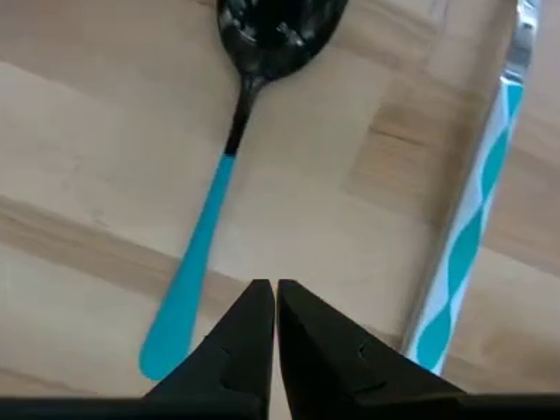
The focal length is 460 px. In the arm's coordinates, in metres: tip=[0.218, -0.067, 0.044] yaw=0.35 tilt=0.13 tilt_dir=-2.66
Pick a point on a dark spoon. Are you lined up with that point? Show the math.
Dark spoon: pixel (280, 10)
Spot straight below the gripper: (288, 225)
Error right in the image ≈ -0.004 m
Error up in the image ≈ 0.065 m
Image right, in the arm's axes = (cos(yaw), sin(yaw)) = (cos(0.35), sin(0.35)) = (0.939, 0.343)
Image up, in the arm's axes = (-sin(yaw), cos(yaw)) = (-0.343, 0.939)
Move = error right × image right + error up × image up = -0.004 × (0.939, 0.343) + 0.065 × (-0.343, 0.939) = (-0.026, 0.060) m
Target = tip + move = (0.218, -0.067) + (-0.026, 0.060) = (0.192, -0.007) m
Length of the move = √((-0.026)² + 0.060²) = 0.065 m
Lined up (within 0.02 m)? 0.065 ≥ 0.02, so no
